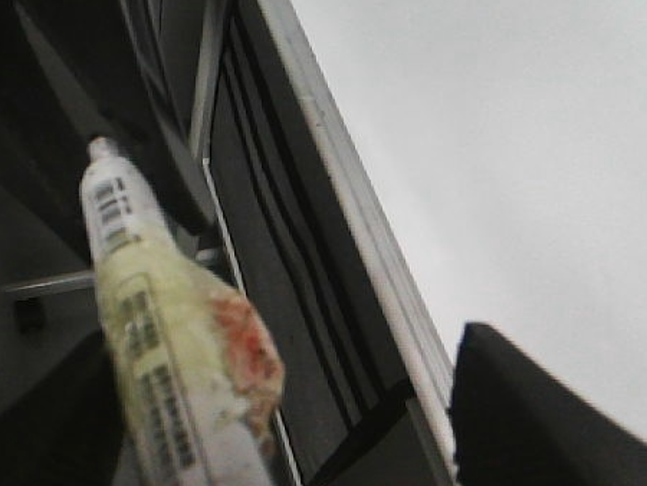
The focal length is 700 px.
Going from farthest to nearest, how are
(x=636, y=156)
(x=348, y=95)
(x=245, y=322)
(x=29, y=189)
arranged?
(x=348, y=95) > (x=636, y=156) > (x=29, y=189) > (x=245, y=322)

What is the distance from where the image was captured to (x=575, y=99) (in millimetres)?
329

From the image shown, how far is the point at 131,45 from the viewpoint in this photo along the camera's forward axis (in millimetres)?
126

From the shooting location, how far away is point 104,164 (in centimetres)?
13.2

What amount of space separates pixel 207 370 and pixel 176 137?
6.9cm

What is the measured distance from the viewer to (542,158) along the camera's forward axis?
33.0cm

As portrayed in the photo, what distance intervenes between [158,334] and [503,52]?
0.303m

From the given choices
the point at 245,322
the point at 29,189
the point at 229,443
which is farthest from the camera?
the point at 29,189

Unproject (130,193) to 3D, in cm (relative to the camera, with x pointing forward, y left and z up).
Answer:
(12.2, 3.4, 0.9)

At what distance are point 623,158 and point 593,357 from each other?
0.088 metres

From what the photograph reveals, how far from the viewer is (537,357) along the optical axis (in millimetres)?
310

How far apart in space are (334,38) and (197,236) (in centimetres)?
27.4

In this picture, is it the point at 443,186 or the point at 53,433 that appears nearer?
the point at 53,433

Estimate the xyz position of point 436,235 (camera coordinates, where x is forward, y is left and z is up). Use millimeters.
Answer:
(339, -54, 4)

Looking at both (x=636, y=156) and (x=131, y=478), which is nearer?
(x=131, y=478)

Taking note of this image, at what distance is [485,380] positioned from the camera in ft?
0.335

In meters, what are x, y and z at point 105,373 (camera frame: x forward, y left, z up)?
(0.098, 0.030, -0.018)

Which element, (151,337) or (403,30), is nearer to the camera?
(151,337)

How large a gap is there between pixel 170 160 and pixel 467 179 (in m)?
0.229

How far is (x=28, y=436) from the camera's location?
8.1cm

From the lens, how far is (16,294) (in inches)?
43.56

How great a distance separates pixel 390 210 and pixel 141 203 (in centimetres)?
23.8

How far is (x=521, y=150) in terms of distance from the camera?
0.335m
